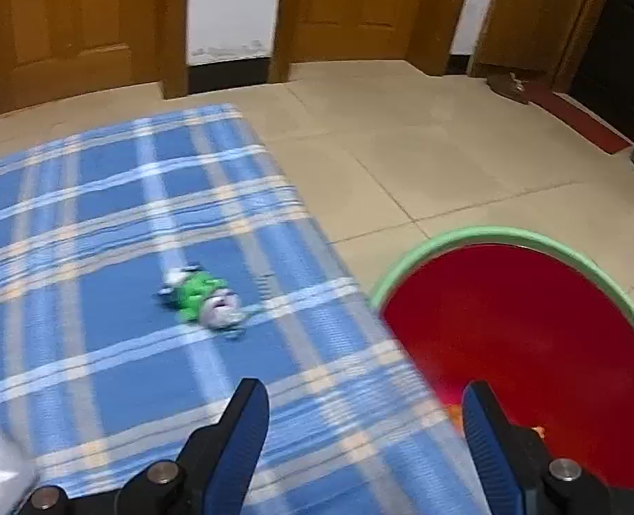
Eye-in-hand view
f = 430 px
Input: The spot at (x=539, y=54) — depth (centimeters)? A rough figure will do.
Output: 220 cm
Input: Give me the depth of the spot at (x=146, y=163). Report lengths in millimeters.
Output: 311 mm
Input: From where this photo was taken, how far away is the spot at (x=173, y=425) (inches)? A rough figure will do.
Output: 7 in
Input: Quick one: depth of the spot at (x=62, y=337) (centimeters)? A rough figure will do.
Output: 20 cm
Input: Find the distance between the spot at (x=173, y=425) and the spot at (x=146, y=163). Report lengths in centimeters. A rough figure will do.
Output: 21 cm
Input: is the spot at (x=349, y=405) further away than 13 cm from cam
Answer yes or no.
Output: yes
